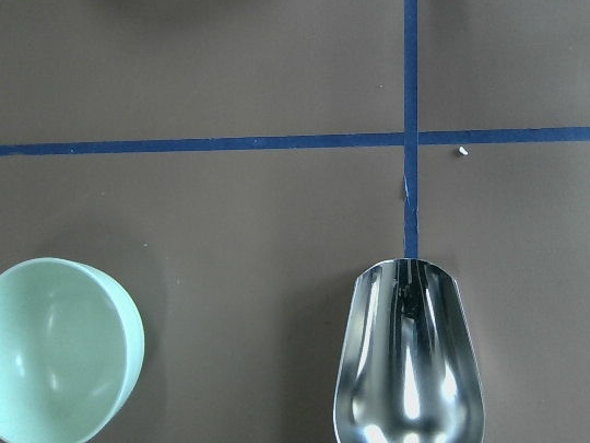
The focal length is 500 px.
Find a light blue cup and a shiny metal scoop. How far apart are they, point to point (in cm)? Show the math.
Light blue cup: at (71, 327), depth ≈ 40.4 cm
Shiny metal scoop: at (409, 382), depth ≈ 33.6 cm
Offset in the image plane ≈ 26.3 cm
Depth offset = 40.4 − 33.6 = 6.8 cm
Straight-line distance = √(offset in the image plane² + depth offset²) = √(26.3² + 6.8²) = 27.2 cm
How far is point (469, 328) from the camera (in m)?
0.361
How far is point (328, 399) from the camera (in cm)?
37.3
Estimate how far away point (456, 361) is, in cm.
33.9
